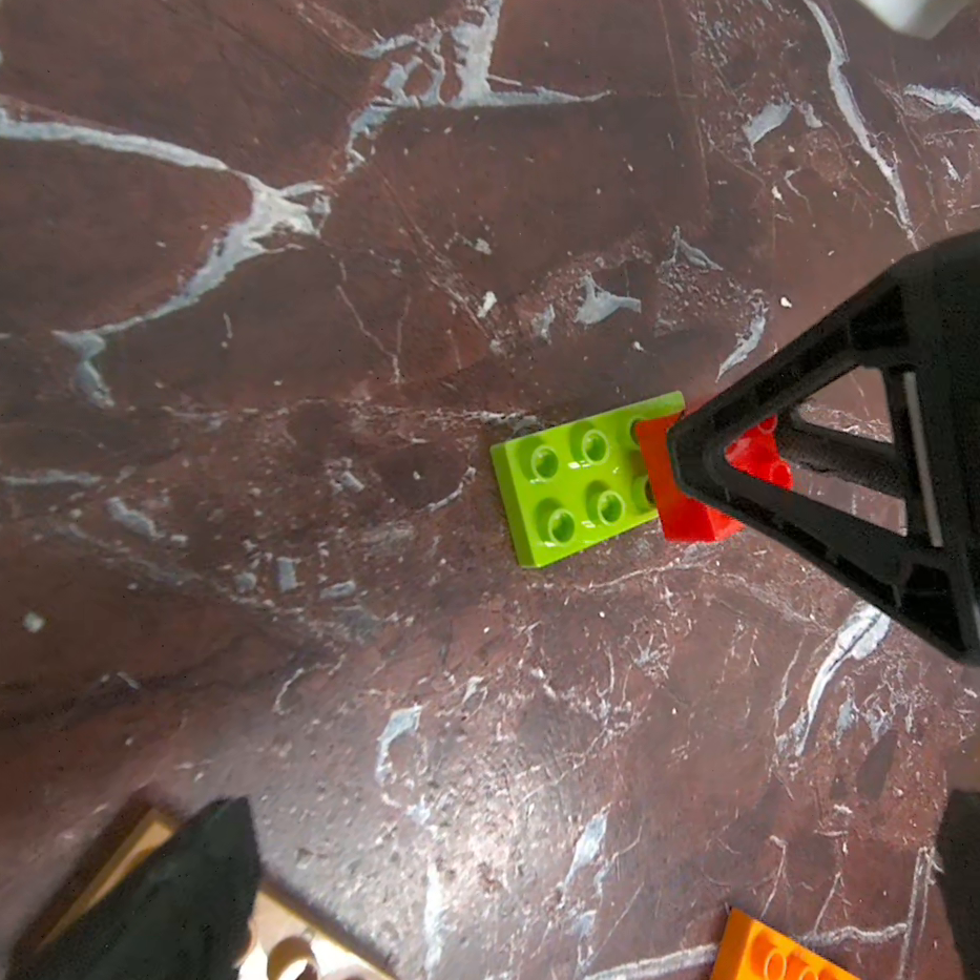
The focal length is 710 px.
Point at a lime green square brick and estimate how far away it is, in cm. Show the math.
Location: (572, 473)
Opposite edges: (583, 419), (616, 534)
Apparent size = sqrt((616 - 583)^2 + (534 - 419)^2) = 120 px
Real size ≈ 3.0 cm
Distance = focal length * real size / apparent size = 710 * 3.0 / 120 = 17.8 cm
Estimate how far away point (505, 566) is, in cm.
18.7
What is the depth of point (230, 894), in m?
0.088
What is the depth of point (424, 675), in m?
0.171
